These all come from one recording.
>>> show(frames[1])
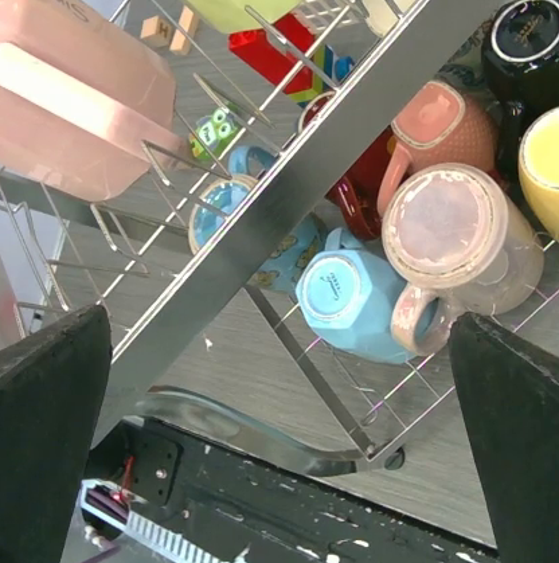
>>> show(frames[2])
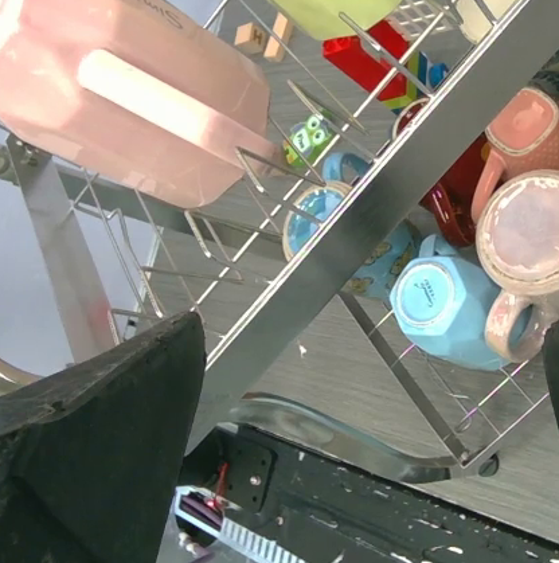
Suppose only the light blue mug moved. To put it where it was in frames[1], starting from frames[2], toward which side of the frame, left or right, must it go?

Left

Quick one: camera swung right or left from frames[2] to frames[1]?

Right

